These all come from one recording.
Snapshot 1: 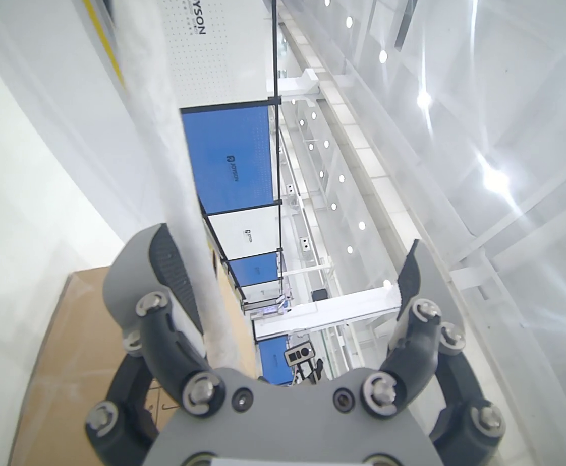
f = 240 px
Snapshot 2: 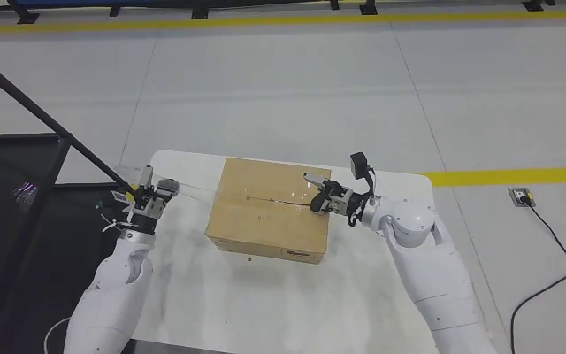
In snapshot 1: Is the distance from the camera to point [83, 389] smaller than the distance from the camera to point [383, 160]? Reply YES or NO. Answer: YES
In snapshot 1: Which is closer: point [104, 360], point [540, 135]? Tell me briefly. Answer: Should be point [104, 360].
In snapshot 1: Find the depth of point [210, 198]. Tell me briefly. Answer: 3.03m from the camera.
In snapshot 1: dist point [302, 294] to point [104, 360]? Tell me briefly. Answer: ~8.77m
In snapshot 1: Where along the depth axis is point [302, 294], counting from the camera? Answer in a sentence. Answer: It's 8.68m away.
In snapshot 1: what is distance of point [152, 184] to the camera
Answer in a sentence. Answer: That's 2.01m.
